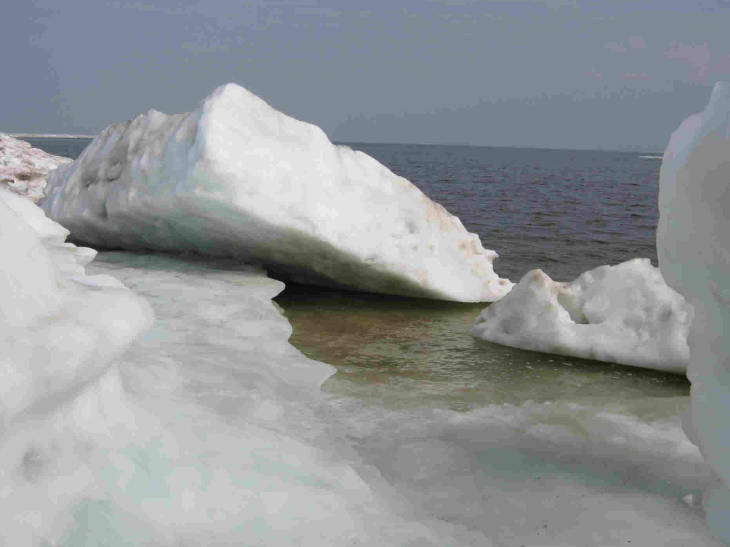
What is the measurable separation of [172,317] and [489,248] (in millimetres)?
6112

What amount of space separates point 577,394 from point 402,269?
198 cm

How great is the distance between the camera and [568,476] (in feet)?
8.02

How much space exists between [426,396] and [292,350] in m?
0.82

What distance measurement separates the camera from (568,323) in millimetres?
4292

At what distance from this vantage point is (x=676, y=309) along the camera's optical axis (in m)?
4.04

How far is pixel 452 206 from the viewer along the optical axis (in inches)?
625

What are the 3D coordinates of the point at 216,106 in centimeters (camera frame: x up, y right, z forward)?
(115, -102, 496)

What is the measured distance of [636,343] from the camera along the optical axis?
405cm

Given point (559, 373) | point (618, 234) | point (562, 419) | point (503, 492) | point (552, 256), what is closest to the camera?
point (503, 492)

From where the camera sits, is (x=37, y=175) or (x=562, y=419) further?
(x=37, y=175)

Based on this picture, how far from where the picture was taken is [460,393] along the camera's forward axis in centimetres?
352

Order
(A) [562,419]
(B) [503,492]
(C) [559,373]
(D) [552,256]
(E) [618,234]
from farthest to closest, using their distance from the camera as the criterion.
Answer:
(E) [618,234], (D) [552,256], (C) [559,373], (A) [562,419], (B) [503,492]

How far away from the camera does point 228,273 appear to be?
546cm

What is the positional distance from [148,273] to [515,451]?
3.49 m

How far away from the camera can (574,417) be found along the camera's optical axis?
10.2 ft

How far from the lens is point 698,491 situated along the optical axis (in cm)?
233

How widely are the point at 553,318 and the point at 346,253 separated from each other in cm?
154

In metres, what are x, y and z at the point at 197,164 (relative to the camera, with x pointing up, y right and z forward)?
(0.72, -1.10, 4.74)

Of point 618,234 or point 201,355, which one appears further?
point 618,234

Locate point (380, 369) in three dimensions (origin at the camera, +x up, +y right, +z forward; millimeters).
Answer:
(-518, 83, 3879)

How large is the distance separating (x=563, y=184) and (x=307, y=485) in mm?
26447

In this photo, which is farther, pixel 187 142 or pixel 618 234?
pixel 618 234
